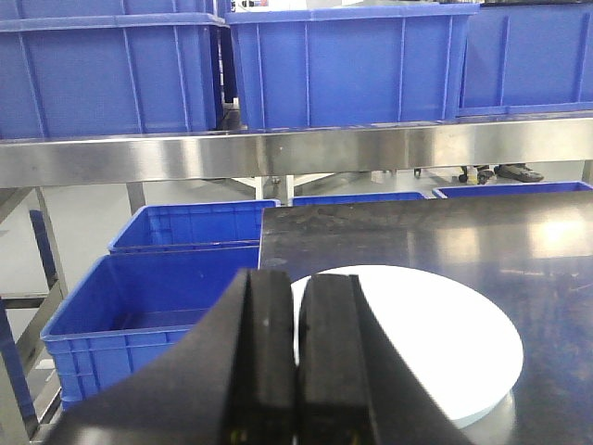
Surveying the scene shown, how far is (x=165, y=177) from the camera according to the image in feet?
2.079

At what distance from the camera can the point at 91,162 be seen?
626 millimetres

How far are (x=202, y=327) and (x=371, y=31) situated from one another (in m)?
0.627

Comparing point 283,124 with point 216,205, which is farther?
point 216,205

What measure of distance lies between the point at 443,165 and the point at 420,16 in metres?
0.209

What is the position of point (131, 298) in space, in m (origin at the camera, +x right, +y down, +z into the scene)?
(-0.412, 0.258, 1.222)

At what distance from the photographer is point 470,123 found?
0.620 m

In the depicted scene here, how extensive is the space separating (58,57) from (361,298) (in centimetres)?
65.4

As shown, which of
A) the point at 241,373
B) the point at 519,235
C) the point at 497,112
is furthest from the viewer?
the point at 497,112

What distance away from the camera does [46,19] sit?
0.597 m

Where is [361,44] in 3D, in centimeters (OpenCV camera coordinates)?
(10.8, -22.3, 64.7)

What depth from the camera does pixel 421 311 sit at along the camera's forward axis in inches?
15.37

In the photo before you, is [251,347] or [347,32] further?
[347,32]

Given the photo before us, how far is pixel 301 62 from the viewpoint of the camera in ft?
2.141

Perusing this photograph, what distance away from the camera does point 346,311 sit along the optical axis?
0.095 m

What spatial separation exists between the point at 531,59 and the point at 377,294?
56.9cm

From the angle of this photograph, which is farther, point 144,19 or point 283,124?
point 283,124

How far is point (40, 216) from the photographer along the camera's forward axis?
61.00 inches

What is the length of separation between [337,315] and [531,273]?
0.425m

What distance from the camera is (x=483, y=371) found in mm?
311

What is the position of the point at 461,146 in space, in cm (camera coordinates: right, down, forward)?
(24.3, -7.6, 62.7)

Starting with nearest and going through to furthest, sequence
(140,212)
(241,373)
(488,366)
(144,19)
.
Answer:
(241,373) < (488,366) < (144,19) < (140,212)

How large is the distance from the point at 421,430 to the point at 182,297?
1213 mm
